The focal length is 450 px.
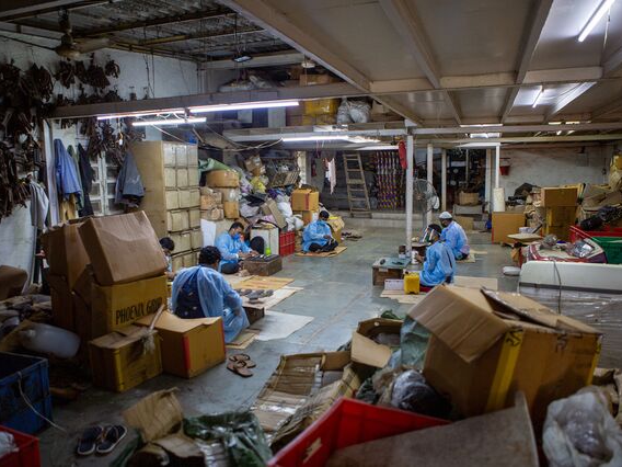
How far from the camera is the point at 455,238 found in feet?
33.5

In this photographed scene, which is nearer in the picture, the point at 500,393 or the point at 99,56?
the point at 500,393

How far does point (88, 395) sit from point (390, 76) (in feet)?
14.9

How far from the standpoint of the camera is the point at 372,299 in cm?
751

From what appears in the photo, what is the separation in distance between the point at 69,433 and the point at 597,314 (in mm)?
4551

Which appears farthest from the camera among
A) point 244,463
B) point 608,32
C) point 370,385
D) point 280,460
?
point 608,32

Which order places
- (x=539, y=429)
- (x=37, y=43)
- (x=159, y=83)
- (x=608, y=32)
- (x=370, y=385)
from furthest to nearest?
(x=159, y=83) → (x=37, y=43) → (x=608, y=32) → (x=370, y=385) → (x=539, y=429)

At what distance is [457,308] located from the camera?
210 centimetres

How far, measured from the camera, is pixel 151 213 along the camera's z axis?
9.25 metres

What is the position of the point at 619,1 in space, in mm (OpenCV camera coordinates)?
(2086, -1567, 3042)

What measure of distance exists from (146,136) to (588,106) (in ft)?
28.4

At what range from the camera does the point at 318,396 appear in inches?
120

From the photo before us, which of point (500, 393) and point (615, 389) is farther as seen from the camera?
point (615, 389)

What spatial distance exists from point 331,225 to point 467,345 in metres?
10.8

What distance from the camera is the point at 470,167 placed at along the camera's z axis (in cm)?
1878

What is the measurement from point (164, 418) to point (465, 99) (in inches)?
231

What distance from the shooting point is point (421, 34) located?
356 centimetres

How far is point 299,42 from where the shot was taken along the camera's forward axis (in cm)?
346

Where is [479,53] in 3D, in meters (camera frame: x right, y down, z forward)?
(1.54, -1.65, 4.11)

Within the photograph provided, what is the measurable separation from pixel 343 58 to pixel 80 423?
4.06 metres

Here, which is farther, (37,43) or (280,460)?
(37,43)

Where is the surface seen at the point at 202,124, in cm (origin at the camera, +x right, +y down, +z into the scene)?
(-279, -279, 1154)

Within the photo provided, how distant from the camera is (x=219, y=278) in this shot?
5.54 metres
